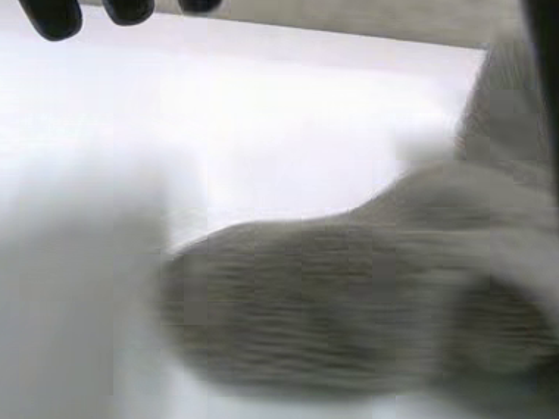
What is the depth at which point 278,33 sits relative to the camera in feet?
2.006

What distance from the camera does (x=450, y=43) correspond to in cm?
70.1

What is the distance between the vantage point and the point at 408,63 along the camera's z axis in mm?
582

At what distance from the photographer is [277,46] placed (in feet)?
1.824

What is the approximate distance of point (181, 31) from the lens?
55.1cm

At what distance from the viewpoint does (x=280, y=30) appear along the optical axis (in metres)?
0.628

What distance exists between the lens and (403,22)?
67.8 cm

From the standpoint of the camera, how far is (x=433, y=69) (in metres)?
0.583

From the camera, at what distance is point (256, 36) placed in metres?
0.582
